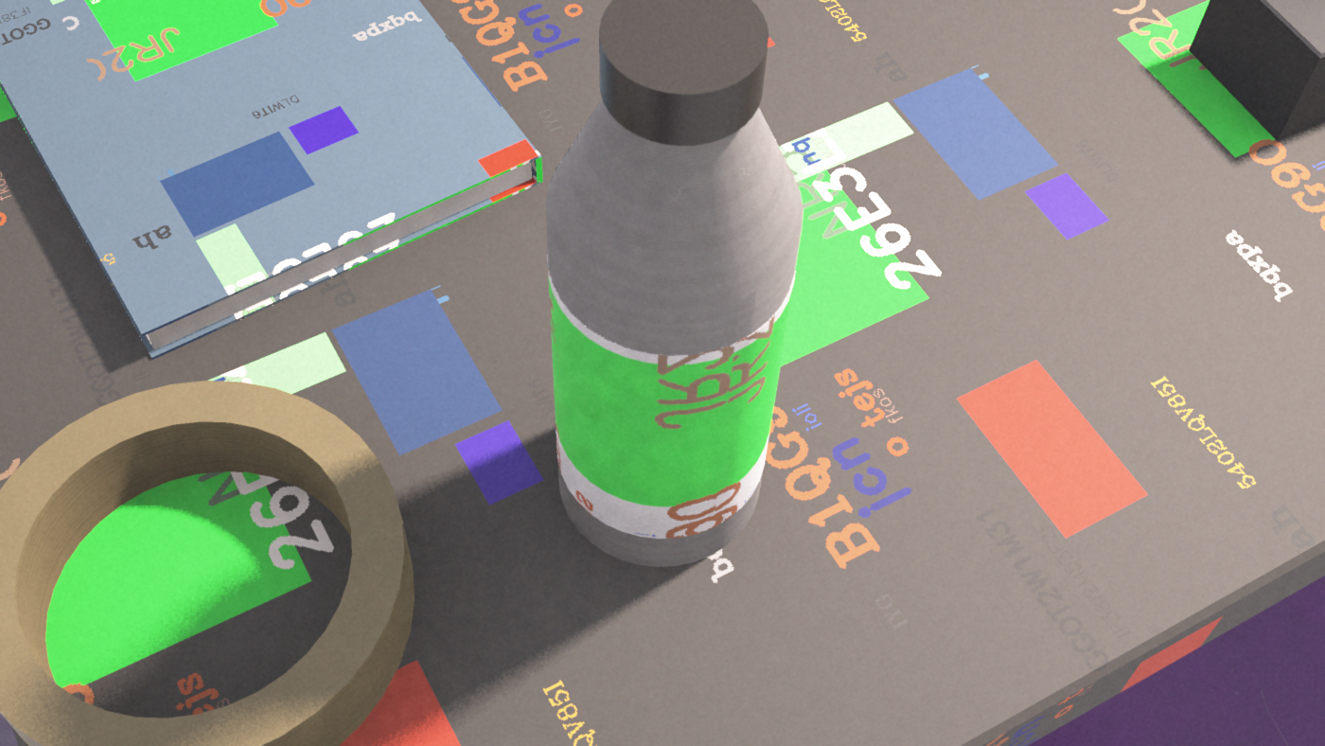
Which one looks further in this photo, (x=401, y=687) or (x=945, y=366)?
(x=945, y=366)

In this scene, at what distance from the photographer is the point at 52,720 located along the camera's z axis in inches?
13.38

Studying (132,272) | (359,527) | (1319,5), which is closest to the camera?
(359,527)

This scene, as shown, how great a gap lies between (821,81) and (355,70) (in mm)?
142

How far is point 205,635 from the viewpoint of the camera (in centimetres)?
37.8

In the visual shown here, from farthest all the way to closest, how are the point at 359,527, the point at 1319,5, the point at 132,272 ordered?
the point at 1319,5, the point at 132,272, the point at 359,527

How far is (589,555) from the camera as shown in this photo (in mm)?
393

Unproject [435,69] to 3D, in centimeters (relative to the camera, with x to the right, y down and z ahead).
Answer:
(-6.7, -9.0, 46.8)

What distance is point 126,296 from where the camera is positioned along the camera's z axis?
0.418m

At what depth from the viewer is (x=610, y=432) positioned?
1.131 feet

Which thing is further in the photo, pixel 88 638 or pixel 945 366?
pixel 945 366

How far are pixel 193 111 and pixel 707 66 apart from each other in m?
0.234

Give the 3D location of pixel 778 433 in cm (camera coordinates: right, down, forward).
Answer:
(3.1, 1.6, 41.5)

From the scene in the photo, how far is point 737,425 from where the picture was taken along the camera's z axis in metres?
0.347

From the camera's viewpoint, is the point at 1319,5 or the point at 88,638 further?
the point at 1319,5

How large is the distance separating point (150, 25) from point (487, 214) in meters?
0.122

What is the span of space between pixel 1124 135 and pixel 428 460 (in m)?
0.233

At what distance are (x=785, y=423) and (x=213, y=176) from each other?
0.175 metres

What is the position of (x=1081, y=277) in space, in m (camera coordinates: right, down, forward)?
(0.119, -0.027, 0.447)

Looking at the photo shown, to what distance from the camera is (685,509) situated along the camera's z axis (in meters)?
0.369

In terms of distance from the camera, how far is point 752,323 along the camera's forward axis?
0.315 metres

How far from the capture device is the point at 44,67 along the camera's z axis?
0.464m

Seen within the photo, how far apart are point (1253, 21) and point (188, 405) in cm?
32.3
